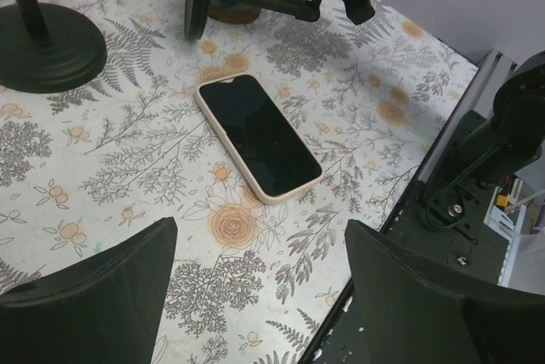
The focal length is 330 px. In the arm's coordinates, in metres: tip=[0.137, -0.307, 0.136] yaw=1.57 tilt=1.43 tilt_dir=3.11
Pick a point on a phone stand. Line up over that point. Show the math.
Phone stand: at (37, 42)
Spot straight below the gripper: (222, 292)
Gap right in the picture ≈ -0.194 m
Gap up in the picture ≈ 0.209 m
Picture right, in the arm's axes = (cos(yaw), sin(yaw)) = (cos(1.57), sin(1.57)) = (0.001, 1.000)
Picture up, in the arm's axes = (-sin(yaw), cos(yaw)) = (-1.000, 0.001)
Move = gap right · picture right + gap up · picture up = -0.194 · (0.001, 1.000) + 0.209 · (-1.000, 0.001) = (-0.209, -0.194) m
Target = tip + move = (0.137, -0.307) + (-0.209, -0.194) = (-0.072, -0.501) m
Distance to move = √((-0.209)² + (-0.194)²) = 0.285 m
Already lined up (within 0.02 m)? 0.285 ≥ 0.02, so no
